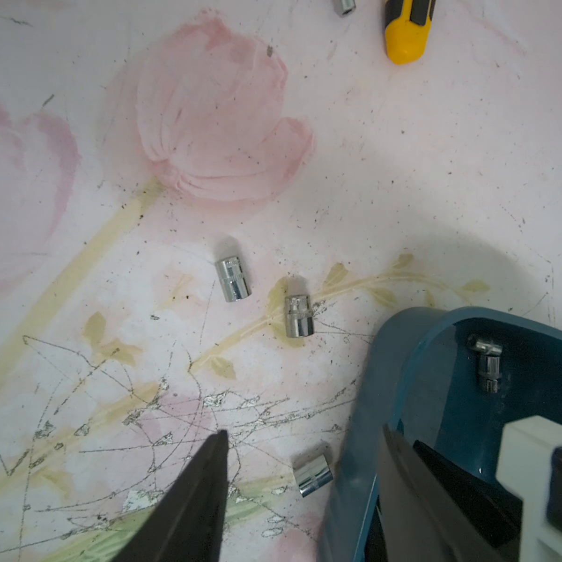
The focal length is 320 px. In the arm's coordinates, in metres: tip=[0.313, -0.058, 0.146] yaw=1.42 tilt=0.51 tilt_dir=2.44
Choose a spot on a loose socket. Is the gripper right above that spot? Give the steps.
Loose socket: at (314, 474)
Going straight down, the gripper lands at: (251, 343)
Error right in the image ≈ 0.044 m
Error up in the image ≈ -0.090 m
Image right, in the arm's axes = (cos(yaw), sin(yaw)) = (cos(1.42), sin(1.42)) = (0.150, 0.989)
Image up, in the arm's axes = (-sin(yaw), cos(yaw)) = (-0.989, 0.150)
Move = error right × image right + error up × image up = 0.044 × (0.150, 0.989) + (-0.090) × (-0.989, 0.150) = (0.096, 0.030) m
New position = tip + move = (0.313, -0.058) + (0.096, 0.030) = (0.409, -0.028) m
Distance to move = √(0.096² + 0.030²) = 0.101 m
Lined up (within 0.02 m)? 0.101 ≥ 0.02, so no
